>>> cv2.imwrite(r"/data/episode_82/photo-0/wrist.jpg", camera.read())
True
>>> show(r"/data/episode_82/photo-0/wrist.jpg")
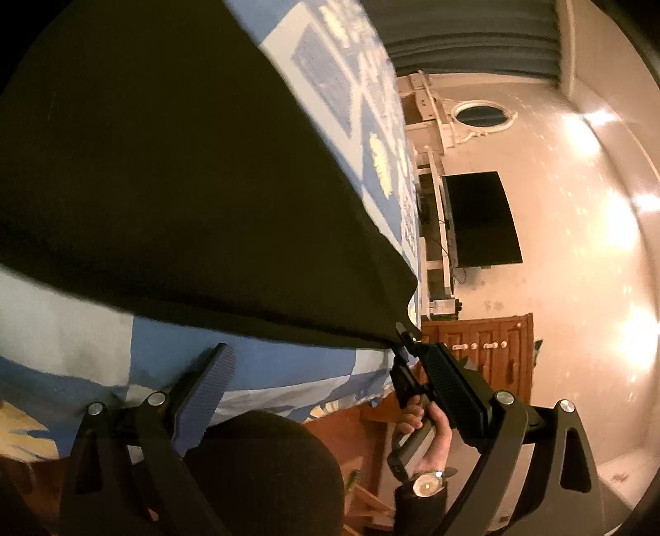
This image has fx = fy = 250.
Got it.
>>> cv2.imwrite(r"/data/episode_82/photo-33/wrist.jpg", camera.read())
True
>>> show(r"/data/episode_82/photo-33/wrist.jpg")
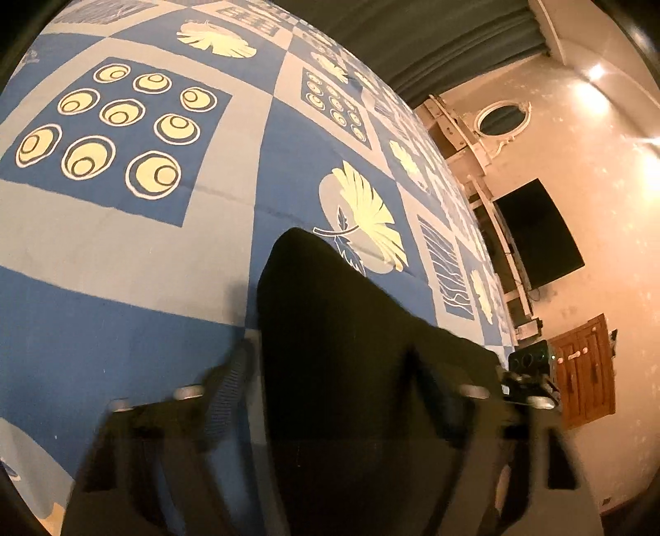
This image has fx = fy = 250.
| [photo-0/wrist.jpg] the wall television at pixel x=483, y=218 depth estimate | 1578 mm |
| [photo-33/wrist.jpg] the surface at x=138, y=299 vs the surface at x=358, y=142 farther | The surface at x=358, y=142 |
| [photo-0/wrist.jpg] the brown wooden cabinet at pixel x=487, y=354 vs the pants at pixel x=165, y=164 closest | The pants |
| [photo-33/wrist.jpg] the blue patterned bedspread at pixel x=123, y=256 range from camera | 82 mm |
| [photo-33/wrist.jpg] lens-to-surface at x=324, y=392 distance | 85 mm |
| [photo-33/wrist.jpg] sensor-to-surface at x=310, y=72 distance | 336 mm |
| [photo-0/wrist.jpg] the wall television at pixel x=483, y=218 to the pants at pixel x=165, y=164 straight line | 1946 mm |
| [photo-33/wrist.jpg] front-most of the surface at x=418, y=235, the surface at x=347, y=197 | The surface at x=347, y=197 |
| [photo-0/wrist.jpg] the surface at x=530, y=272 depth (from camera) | 1508 mm |
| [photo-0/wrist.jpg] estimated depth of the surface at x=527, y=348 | 1065 mm |
